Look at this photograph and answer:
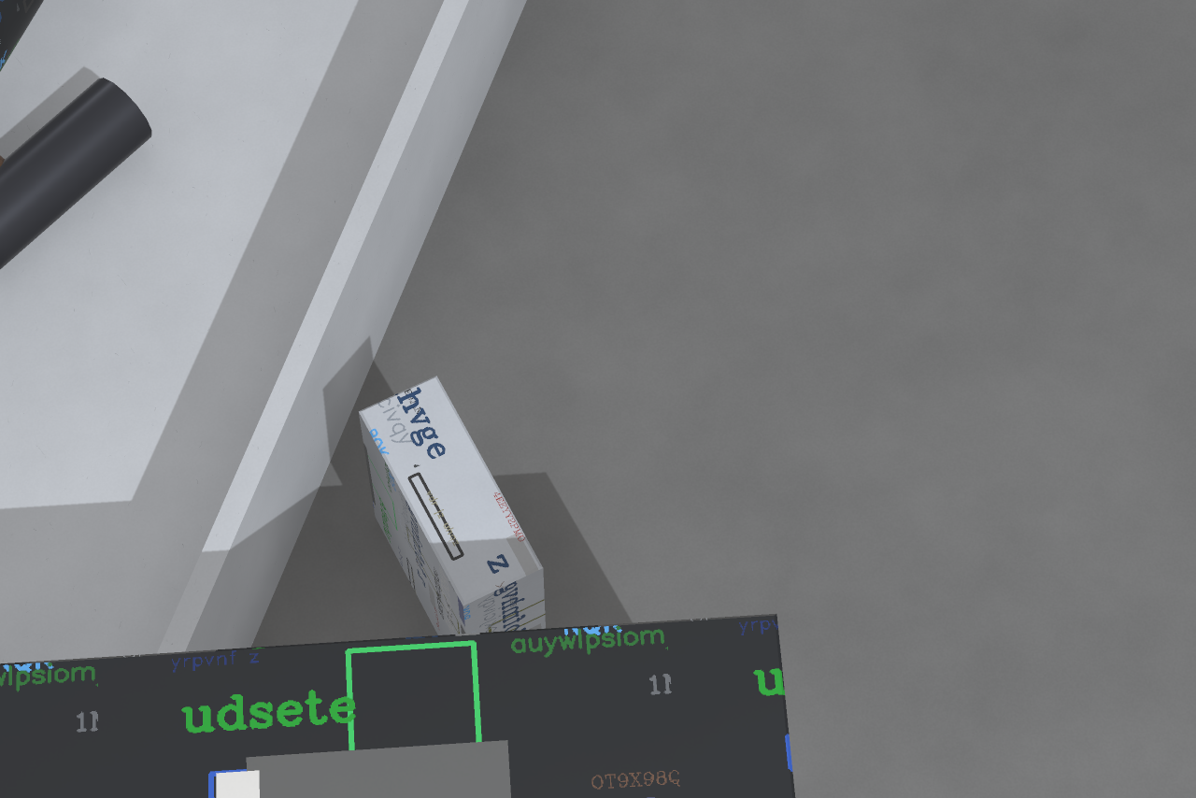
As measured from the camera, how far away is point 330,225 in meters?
1.097

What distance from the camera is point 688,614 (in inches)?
40.83

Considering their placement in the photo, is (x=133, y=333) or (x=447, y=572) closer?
(x=447, y=572)

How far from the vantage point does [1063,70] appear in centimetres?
112.8

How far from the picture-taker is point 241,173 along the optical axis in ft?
3.629

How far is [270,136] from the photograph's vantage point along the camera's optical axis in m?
1.113

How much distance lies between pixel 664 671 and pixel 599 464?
22.9cm

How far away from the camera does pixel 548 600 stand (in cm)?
103.9

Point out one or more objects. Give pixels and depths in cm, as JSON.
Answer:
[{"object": "box", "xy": [448, 517], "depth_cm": 96.3}]

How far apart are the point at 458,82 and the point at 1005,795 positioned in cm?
29.9

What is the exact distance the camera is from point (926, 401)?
107.1 centimetres

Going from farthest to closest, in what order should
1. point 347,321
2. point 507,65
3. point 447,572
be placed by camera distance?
point 507,65, point 347,321, point 447,572

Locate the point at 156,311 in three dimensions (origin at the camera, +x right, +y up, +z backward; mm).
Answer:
(-150, 30, -1083)

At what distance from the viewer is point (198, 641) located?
96.3 centimetres

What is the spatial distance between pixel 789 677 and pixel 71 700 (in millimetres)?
278

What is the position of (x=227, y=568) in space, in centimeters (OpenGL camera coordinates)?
(-11.3, -5.2, -97.1)

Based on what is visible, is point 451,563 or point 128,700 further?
point 451,563
